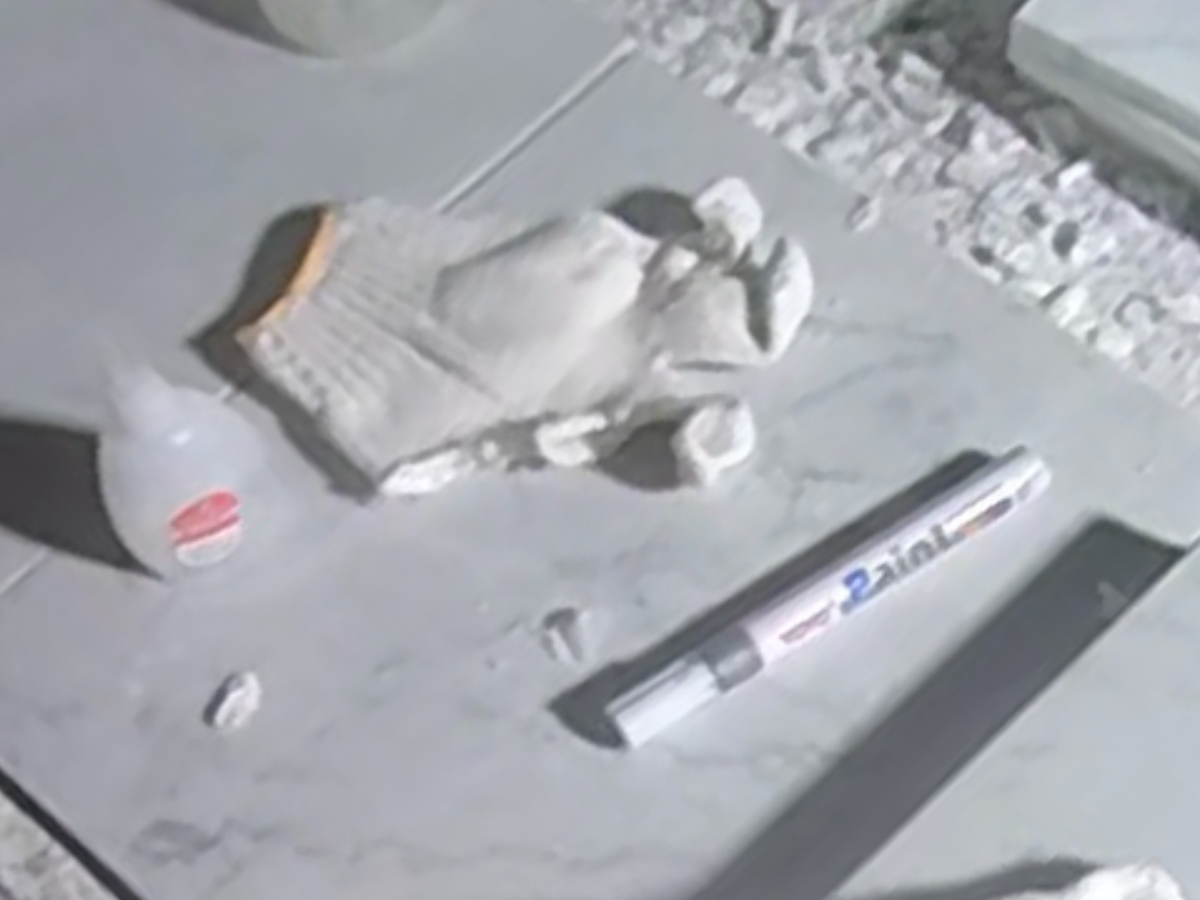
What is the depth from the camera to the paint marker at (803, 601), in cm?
49.2
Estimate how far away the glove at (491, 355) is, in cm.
52.1
